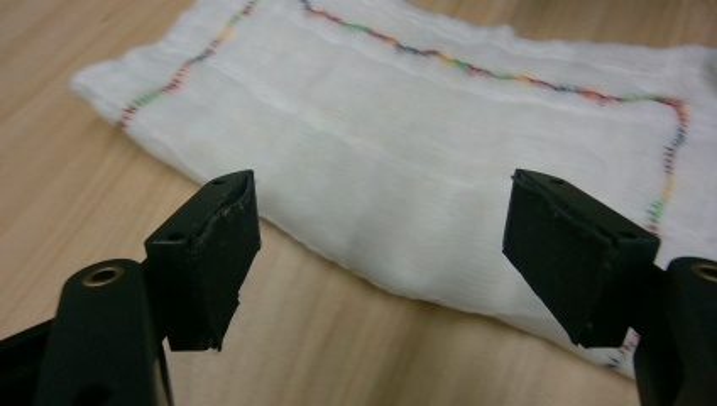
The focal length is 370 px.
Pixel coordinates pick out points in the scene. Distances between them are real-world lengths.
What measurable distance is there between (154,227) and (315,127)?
0.083 metres

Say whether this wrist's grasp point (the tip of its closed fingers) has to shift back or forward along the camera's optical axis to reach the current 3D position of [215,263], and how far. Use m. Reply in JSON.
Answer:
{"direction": "back", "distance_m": 0.035}

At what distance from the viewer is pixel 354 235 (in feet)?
0.487

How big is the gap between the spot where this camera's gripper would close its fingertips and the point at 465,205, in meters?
0.052

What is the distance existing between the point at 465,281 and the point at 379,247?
35mm

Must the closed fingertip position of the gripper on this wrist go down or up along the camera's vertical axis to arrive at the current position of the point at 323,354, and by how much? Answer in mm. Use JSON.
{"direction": "down", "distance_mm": 53}

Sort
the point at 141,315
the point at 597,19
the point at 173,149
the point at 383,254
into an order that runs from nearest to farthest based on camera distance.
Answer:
the point at 141,315, the point at 383,254, the point at 173,149, the point at 597,19

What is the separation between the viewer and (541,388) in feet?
0.402

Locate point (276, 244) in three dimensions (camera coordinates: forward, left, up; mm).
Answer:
(151, 34, -17)

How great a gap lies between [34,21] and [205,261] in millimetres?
260

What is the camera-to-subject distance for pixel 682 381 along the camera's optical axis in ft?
0.181

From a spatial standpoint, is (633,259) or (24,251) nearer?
(633,259)

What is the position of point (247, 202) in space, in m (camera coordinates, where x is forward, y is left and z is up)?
(0.093, 0.028, 0.000)

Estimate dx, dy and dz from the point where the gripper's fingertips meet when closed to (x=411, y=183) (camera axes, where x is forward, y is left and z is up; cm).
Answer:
(4.3, -1.2, 1.0)

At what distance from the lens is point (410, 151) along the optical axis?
0.161 m

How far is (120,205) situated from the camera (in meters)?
0.165

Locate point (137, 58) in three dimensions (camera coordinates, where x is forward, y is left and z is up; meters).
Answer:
(0.180, 0.109, 0.072)

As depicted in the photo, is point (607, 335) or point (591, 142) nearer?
point (607, 335)

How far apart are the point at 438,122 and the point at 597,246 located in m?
0.111

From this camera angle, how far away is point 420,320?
0.135 metres

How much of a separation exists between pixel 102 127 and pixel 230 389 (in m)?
0.146

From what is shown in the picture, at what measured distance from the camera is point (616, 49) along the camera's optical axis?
0.594ft

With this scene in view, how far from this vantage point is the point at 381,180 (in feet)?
0.513

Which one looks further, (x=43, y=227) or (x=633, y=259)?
(x=43, y=227)

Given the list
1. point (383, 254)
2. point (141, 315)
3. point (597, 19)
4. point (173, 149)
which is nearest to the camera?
point (141, 315)

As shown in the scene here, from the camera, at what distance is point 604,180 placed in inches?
6.00

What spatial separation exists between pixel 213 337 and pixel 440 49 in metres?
0.168
